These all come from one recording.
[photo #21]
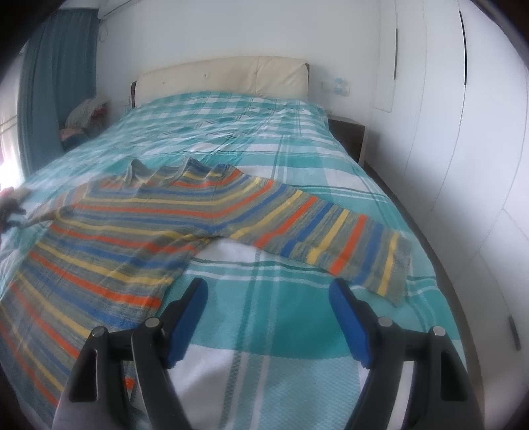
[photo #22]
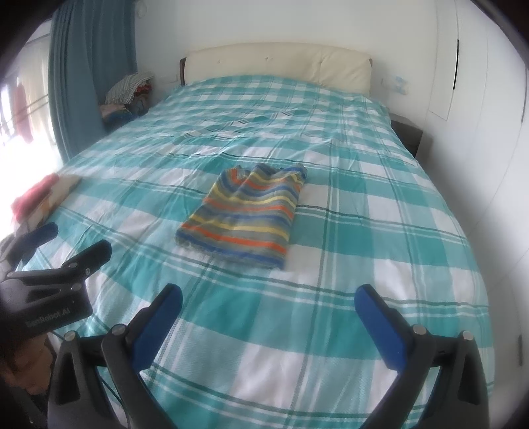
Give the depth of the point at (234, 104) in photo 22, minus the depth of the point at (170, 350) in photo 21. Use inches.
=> 41.0
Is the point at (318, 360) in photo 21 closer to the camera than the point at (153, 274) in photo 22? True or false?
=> true
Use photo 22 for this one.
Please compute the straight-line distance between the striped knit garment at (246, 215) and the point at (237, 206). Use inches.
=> 1.3
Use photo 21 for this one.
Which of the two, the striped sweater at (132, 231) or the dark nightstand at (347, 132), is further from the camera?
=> dark nightstand
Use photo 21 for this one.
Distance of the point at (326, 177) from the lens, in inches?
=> 13.6
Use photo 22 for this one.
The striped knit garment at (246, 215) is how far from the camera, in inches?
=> 14.3
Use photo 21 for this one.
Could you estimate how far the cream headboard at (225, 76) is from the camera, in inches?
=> 48.6
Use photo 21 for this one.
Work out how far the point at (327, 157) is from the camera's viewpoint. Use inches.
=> 16.8
